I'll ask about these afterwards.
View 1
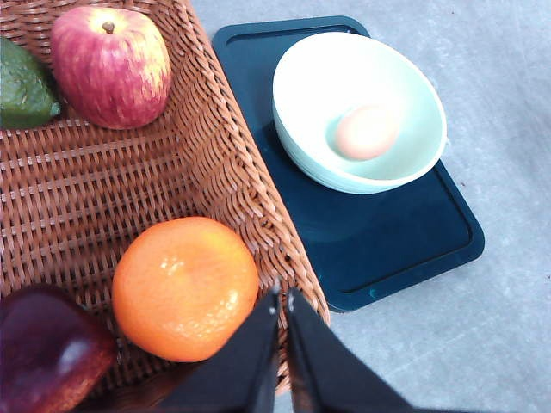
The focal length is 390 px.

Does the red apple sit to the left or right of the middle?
left
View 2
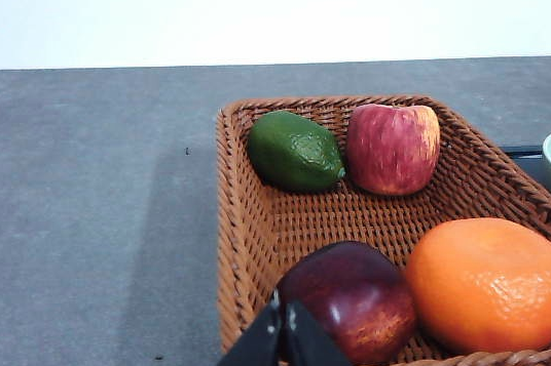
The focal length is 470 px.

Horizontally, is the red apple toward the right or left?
right
